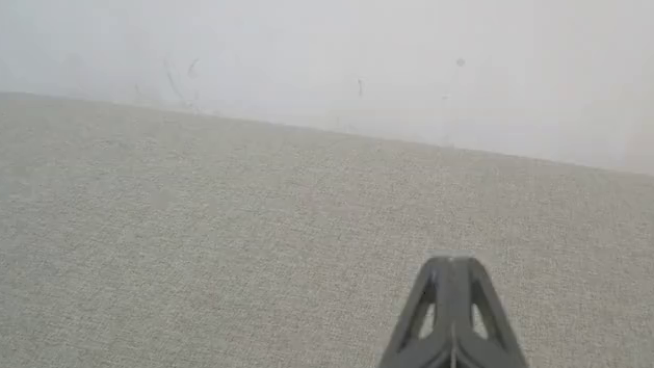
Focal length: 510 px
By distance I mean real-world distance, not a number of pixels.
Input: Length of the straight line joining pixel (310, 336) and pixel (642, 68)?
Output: 0.471 metres
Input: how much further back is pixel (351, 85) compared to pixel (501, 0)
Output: About 0.124 metres further away.
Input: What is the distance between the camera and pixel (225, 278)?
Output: 0.333 metres, roughly.
